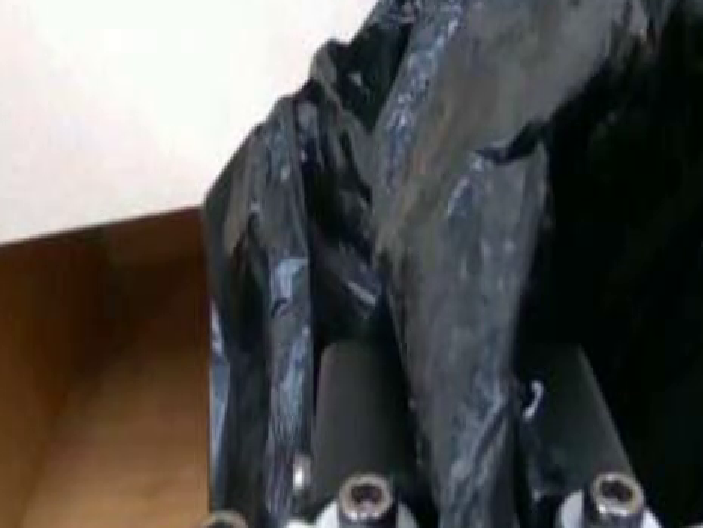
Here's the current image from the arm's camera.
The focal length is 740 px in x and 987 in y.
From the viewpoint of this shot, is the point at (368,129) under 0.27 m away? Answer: yes
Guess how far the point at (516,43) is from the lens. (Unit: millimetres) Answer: 115 mm
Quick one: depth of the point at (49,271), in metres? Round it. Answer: 0.58 m
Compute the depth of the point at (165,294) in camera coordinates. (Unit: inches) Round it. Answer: 26 in
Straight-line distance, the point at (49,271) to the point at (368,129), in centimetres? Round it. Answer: 50 cm
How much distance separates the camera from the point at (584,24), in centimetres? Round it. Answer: 11 cm
